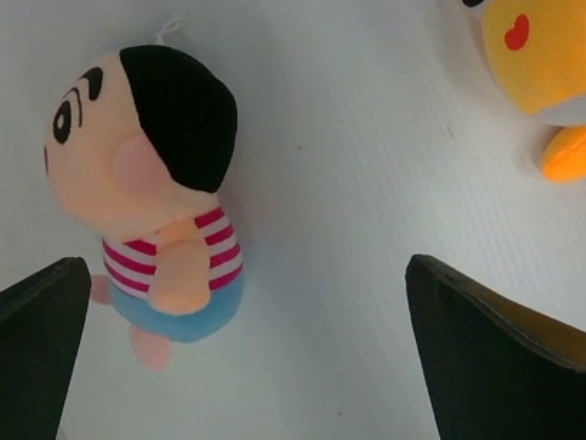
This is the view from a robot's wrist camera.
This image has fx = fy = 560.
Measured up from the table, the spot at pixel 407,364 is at 0 centimeters.
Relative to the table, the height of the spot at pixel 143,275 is 8 centimeters.
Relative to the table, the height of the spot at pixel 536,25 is 6 centimeters.
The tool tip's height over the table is 20 centimeters.
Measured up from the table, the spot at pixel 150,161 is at 10 centimeters.
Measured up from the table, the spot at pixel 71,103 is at 10 centimeters.
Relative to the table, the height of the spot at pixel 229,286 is 6 centimeters.
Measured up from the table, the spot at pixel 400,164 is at 0 centimeters.
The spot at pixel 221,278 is 6 centimeters above the table.
